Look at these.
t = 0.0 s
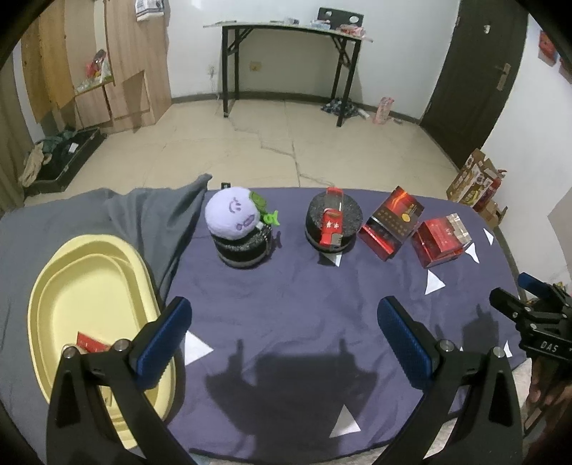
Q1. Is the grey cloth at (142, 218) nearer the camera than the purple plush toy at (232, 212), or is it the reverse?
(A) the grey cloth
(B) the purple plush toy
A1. B

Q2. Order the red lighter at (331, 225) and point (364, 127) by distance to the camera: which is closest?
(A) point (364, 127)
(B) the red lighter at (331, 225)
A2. B

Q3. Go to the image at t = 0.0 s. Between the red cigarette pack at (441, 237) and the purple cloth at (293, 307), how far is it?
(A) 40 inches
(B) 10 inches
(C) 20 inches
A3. B

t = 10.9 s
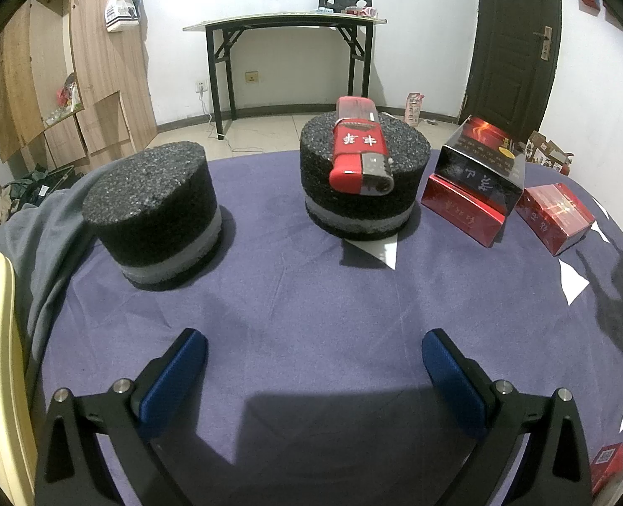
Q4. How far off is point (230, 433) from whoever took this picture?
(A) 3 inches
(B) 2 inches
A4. A

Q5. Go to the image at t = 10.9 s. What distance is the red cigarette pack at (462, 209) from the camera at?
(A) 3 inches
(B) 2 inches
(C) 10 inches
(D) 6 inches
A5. D

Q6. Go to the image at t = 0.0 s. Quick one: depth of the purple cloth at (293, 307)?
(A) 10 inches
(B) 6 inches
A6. A

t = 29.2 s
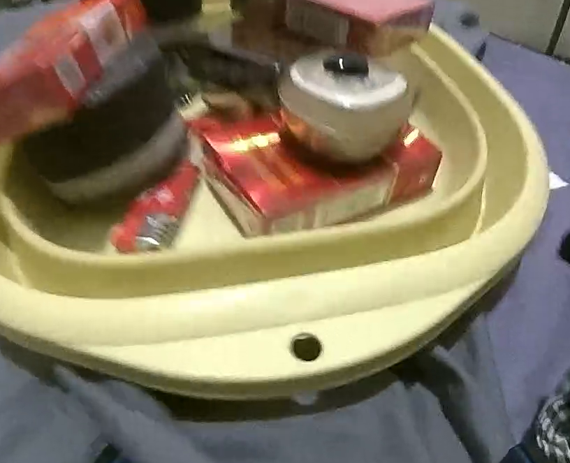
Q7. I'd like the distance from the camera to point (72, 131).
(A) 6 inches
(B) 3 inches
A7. A

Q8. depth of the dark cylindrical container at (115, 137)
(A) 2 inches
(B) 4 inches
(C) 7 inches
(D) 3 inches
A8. C

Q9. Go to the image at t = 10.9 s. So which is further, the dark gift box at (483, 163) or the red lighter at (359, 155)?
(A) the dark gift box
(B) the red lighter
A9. A

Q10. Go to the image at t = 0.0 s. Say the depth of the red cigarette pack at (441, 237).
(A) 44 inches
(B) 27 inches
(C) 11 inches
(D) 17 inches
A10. C

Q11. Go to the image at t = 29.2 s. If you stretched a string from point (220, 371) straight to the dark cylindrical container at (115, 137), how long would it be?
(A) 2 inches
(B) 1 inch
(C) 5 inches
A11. C

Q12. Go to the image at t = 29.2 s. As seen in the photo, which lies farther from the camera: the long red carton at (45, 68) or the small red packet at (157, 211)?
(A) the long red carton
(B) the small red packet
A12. B

